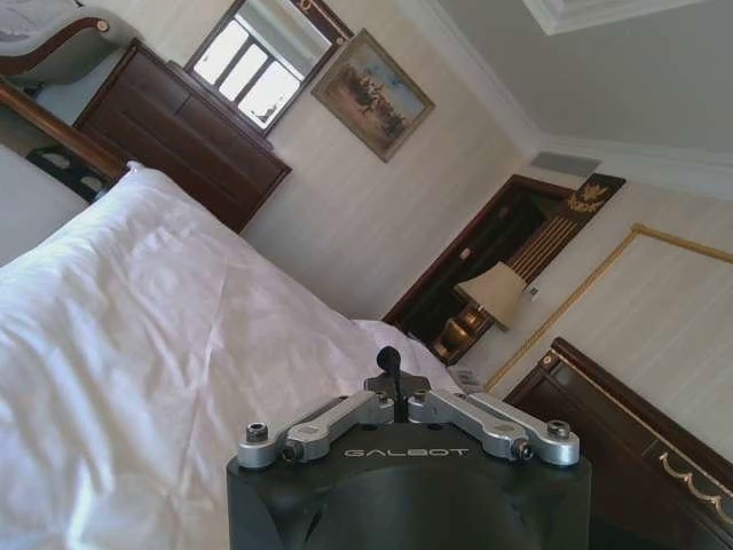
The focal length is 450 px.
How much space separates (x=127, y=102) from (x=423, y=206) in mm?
2305

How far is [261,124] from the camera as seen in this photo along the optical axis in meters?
3.296

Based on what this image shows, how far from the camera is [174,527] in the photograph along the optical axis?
0.488 metres

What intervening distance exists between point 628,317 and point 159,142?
2.862 meters

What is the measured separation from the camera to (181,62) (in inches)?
120.43

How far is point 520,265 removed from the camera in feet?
10.388

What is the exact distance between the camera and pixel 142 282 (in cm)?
89.0

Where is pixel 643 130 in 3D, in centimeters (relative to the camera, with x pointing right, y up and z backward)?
(170.0, 94.2, -278.5)

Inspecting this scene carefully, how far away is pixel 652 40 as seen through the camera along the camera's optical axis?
7.057 ft

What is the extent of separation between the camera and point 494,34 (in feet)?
10.174

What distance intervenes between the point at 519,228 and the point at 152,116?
9.753ft

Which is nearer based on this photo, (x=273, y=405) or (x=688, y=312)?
(x=273, y=405)

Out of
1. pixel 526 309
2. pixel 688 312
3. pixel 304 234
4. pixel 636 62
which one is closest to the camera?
pixel 688 312

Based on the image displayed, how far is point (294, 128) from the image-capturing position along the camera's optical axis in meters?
3.405

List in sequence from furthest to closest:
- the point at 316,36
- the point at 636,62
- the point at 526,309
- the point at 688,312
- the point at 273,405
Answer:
the point at 316,36 → the point at 526,309 → the point at 636,62 → the point at 688,312 → the point at 273,405

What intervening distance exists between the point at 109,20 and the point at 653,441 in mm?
3274

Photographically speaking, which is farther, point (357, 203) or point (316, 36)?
point (357, 203)

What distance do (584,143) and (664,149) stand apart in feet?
2.353

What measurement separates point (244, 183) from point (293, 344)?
2.085 metres

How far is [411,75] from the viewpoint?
11.400 ft

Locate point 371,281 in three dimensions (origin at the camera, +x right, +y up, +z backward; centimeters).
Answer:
(2.3, 0.2, -402.5)

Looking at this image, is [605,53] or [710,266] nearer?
[710,266]

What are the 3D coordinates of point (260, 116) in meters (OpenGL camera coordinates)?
(-0.790, 1.204, -3.280)
